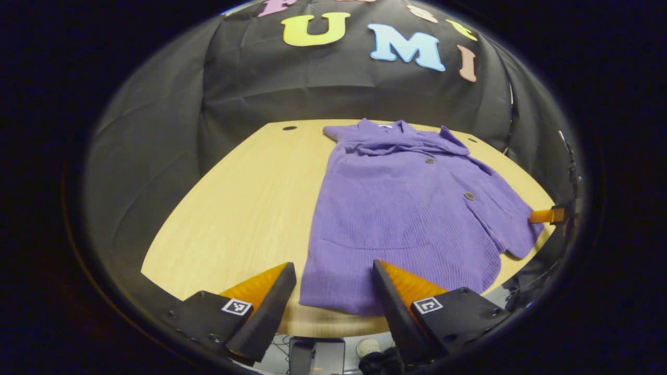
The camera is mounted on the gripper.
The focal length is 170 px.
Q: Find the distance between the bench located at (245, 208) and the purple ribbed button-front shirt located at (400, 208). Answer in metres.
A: 0.247 m.
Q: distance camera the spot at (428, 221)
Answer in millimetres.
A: 206 mm.
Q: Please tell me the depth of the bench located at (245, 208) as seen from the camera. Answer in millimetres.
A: 245 mm.
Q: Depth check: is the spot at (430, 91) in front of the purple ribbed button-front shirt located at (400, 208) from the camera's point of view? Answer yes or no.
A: No.
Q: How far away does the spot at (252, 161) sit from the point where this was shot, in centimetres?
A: 38.7 cm.
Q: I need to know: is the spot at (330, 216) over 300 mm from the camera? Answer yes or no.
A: No.
